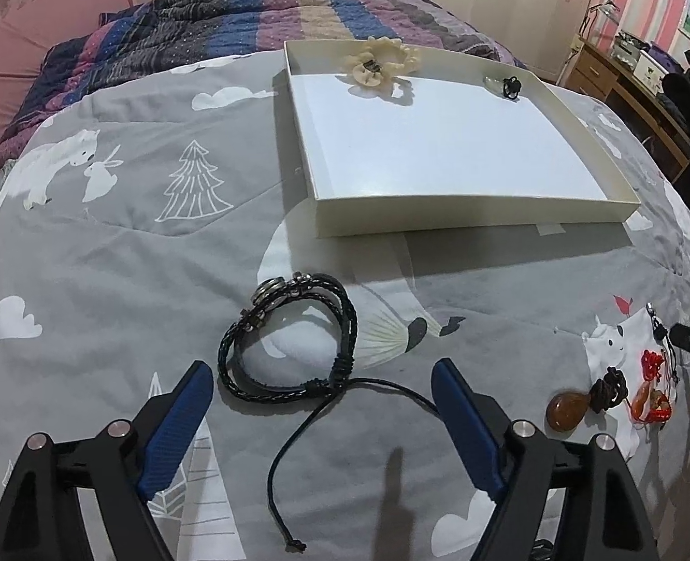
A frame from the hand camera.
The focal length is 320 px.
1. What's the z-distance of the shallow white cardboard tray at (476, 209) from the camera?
Seen from the camera, the shallow white cardboard tray at (476, 209) lies at a depth of 7 in.
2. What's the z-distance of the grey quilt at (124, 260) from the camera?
Seen from the camera, the grey quilt at (124, 260) lies at a depth of 6 in.
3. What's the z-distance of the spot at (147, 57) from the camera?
Seen from the camera, the spot at (147, 57) lies at a depth of 28 in.
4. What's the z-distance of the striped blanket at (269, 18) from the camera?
Seen from the camera, the striped blanket at (269, 18) lies at a depth of 36 in.
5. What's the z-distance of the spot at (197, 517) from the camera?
Seen from the camera, the spot at (197, 517) lies at a depth of 4 in.
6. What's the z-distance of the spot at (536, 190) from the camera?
Seen from the camera, the spot at (536, 190) lies at a depth of 9 in.
